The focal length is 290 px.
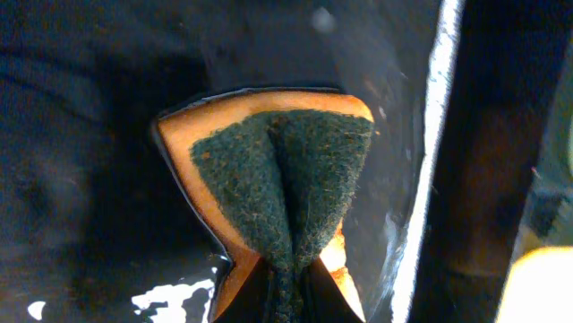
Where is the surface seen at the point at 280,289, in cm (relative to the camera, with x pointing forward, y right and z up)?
(7.9, -0.2, -3.4)

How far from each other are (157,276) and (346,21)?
0.108m

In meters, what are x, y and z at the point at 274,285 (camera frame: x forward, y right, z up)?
(0.075, -0.004, -0.032)

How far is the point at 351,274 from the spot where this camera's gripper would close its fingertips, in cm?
4.6

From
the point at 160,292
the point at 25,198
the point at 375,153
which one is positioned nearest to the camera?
the point at 25,198

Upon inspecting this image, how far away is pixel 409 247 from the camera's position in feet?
0.438

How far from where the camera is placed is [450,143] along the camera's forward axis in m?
0.121

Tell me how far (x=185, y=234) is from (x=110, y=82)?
51mm

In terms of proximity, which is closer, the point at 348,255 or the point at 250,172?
the point at 250,172

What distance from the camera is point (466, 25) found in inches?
4.41

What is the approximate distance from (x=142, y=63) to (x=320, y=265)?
74 millimetres

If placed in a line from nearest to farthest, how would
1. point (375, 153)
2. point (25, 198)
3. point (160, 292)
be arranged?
1. point (25, 198)
2. point (160, 292)
3. point (375, 153)

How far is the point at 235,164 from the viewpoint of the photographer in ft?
0.251

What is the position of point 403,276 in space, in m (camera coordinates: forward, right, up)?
(0.136, 0.054, -0.054)

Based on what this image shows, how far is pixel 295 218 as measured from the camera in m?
0.082

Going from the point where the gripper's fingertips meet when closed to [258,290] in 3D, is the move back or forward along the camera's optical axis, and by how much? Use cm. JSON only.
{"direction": "back", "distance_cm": 2.9}

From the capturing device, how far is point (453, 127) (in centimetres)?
11.9

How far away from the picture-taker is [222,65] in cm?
8.9

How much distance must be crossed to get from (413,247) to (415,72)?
0.254 ft

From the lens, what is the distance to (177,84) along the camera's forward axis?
8.5cm

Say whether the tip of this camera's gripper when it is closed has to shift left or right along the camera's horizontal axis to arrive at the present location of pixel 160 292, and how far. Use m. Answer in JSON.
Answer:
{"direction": "left", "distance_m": 0.043}

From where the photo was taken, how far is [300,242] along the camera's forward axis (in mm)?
81

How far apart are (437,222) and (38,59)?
148 mm

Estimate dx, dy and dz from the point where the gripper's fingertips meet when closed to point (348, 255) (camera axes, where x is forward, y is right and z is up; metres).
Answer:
(0.031, 0.027, -0.006)

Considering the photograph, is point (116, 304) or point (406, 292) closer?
point (116, 304)

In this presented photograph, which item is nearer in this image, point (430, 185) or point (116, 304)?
point (116, 304)
